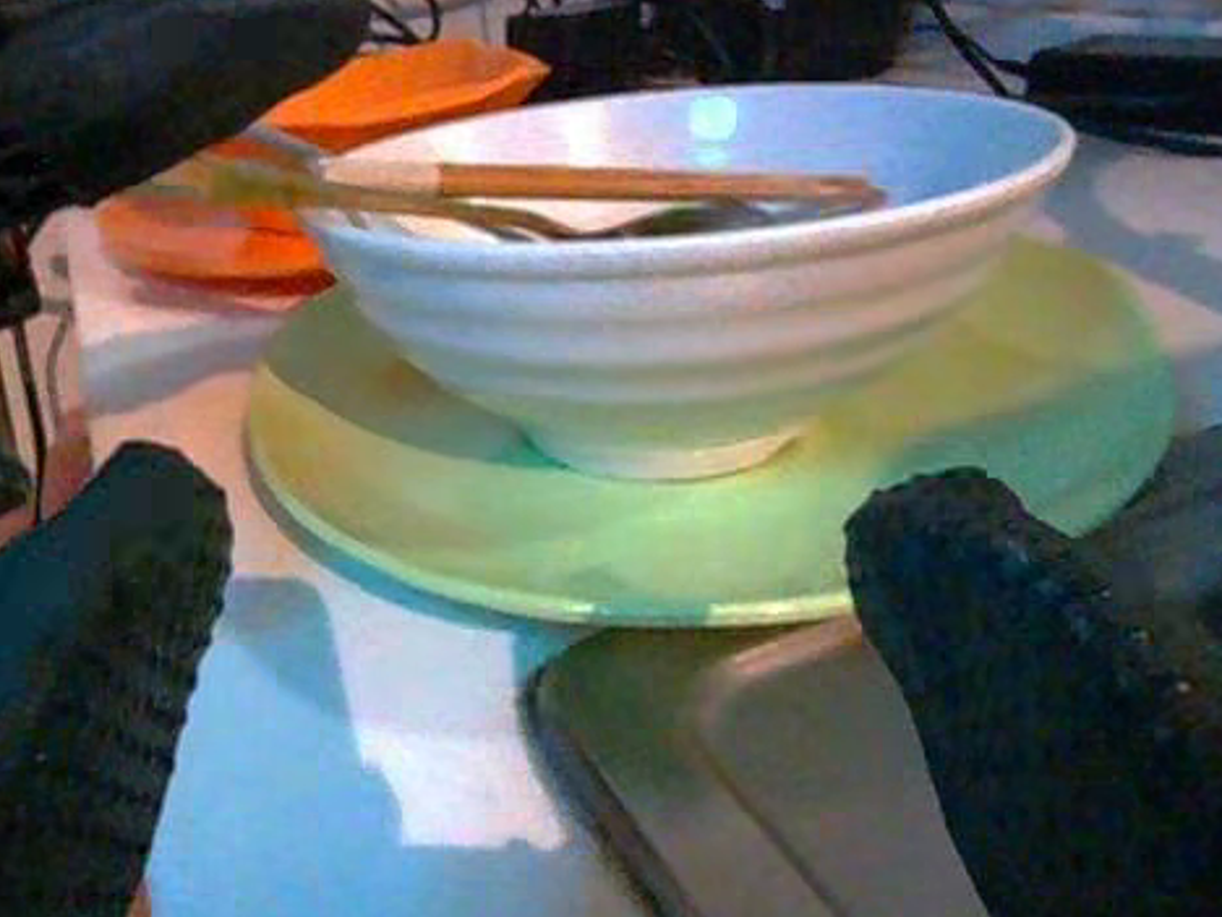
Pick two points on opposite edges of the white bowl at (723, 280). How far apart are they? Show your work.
Physical size ≈ 11.3 cm
Edges: (364, 312), (999, 256)
Apparent size = √((999 − 364)² + (312 − 256)²) = 637 px
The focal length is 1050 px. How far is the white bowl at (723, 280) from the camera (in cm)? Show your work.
Distance = focal length × physical size / apparent size = 1050 × 11.3 / 637 = 18.6 cm
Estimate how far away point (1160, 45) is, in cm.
47.7
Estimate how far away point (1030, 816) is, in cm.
7.4
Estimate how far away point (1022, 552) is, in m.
0.08
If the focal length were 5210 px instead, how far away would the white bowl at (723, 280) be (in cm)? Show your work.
Distance = focal length × physical size / apparent size = 5210 × 11.3 / 637 = 92.4 cm
